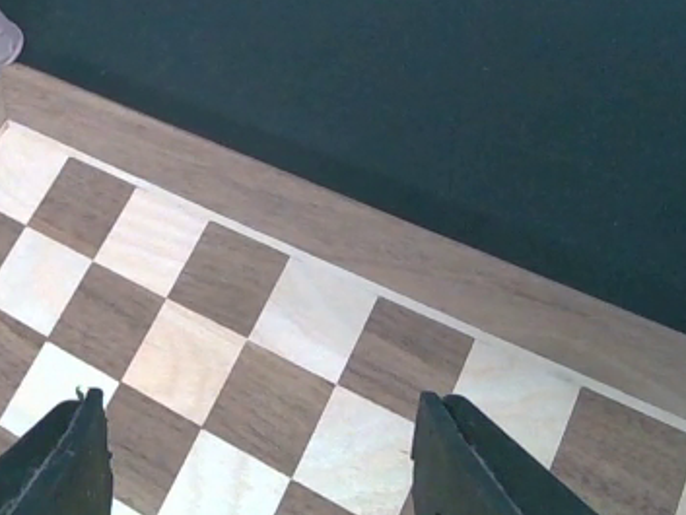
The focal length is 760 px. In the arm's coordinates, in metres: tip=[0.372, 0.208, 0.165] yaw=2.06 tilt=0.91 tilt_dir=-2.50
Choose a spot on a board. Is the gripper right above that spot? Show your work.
Board: at (261, 325)
Spot straight below the gripper: (351, 491)
Error right in the picture: about -0.024 m
Error up in the picture: about 0.048 m
Picture right, in the arm's axes = (cos(yaw), sin(yaw)) = (cos(2.06), sin(2.06)) = (-0.470, 0.883)
Picture up, in the arm's axes = (-sin(yaw), cos(yaw)) = (-0.883, -0.470)
Move = error right * picture right + error up * picture up = -0.024 * (-0.470, 0.883) + 0.048 * (-0.883, -0.470) = (-0.031, -0.044) m
Goal = tip + move = (0.372, 0.208) + (-0.031, -0.044) = (0.341, 0.164) m
Distance to move = sqrt((-0.031)^2 + (-0.044)^2) = 0.054 m
Lined up (within 0.02 m)? 0.054 >= 0.02, so no
